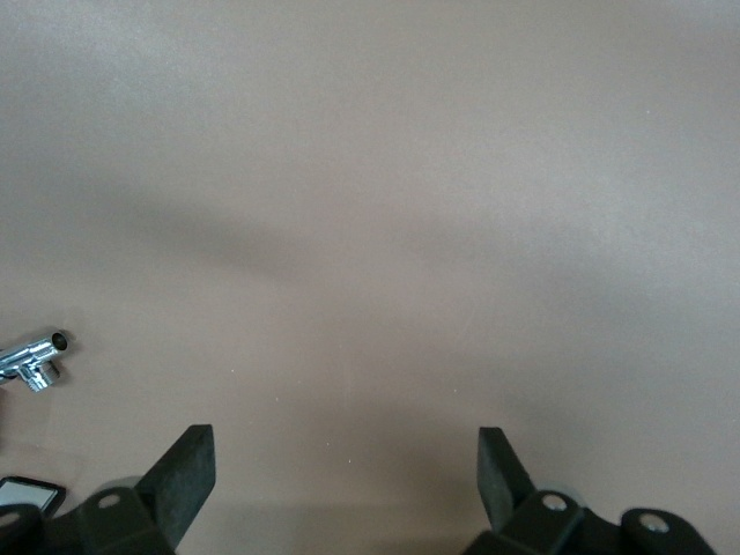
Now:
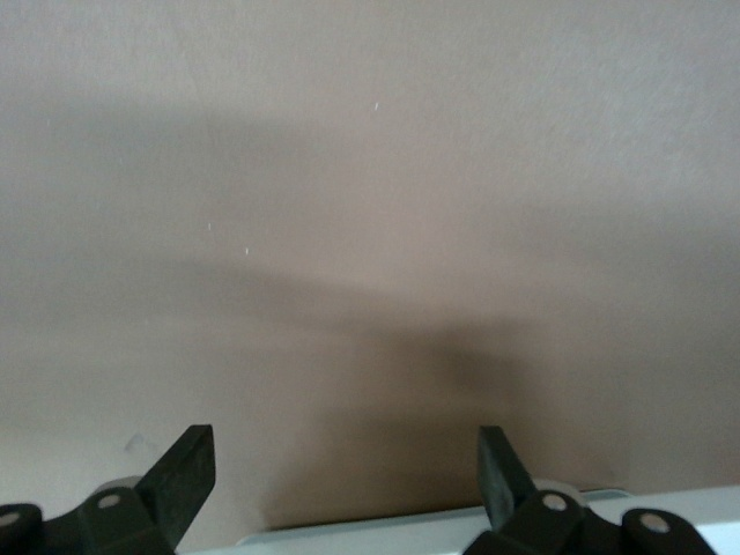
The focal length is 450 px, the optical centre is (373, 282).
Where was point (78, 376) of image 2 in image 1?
[194, 529]
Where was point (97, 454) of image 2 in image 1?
out of view
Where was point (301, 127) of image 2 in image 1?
[406, 395]
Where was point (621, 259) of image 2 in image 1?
[582, 484]
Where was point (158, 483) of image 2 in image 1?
on the gripper
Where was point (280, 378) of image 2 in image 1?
[350, 540]
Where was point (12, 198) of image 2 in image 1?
[188, 411]
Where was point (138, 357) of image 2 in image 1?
[248, 520]
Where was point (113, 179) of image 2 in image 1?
[269, 409]
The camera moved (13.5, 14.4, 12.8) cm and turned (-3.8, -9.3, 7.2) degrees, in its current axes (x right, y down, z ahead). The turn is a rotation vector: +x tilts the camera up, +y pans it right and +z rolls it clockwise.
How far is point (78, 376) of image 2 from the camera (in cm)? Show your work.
Match in image 1: (194, 529)
Lens distortion: small
Without the rotation = (194, 529) rotated by (3.8, 9.3, -7.2) degrees = (306, 496)
Parallax in x = 306 - 78 = 228 px
Pixels from centre = 306 - 373 = -67 px
Depth = (focal length * move right - pixels from centre * move ahead) / parallax = (450 * 13.5 - (-67) * 12.8) / 228 = (6075 - (-857.6)) / 228 = 6932.6 / 228 = 30.4 cm
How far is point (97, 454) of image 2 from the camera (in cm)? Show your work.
Match in image 1: out of view, so can't triangulate
Estimated depth ≈ 32.5 cm
